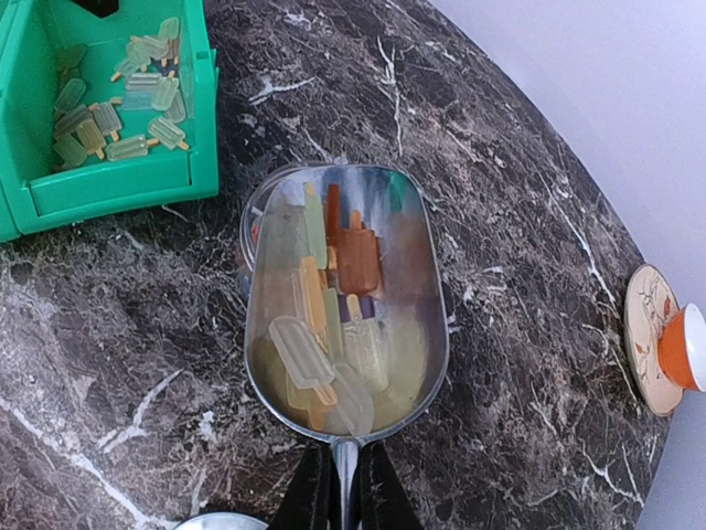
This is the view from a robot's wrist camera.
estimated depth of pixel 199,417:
198 millimeters
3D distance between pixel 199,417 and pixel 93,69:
259 millimeters
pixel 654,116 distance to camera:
352 millimeters
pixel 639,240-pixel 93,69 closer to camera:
pixel 93,69
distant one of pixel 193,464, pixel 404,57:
pixel 404,57
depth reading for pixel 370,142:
310 millimeters
